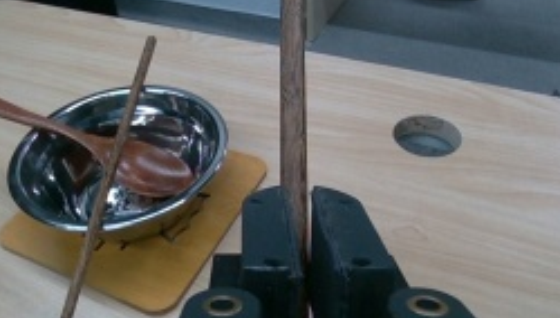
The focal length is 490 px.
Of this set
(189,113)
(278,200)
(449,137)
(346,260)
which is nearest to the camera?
(346,260)

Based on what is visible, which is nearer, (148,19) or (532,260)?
(532,260)

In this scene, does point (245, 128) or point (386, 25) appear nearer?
point (245, 128)

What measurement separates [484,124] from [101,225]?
0.289 metres

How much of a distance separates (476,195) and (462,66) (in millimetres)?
1298

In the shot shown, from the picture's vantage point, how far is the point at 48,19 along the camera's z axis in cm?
55.0

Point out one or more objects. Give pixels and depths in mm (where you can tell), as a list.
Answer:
- chopstick (294, 86)
- steel bowl (59, 184): 308 mm

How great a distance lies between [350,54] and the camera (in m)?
1.600

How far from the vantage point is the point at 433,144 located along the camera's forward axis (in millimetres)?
367

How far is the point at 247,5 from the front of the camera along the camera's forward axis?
1693 millimetres

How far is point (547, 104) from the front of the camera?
0.399m

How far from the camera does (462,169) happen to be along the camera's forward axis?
347mm

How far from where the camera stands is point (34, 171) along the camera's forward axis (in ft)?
0.979

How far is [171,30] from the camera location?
1.699ft

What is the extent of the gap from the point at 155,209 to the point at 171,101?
0.350 ft

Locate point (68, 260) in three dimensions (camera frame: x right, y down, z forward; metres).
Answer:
(-0.132, 0.063, 0.292)

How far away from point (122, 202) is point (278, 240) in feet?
0.863

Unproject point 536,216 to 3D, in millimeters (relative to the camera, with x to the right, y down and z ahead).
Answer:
(161, 37, 312)
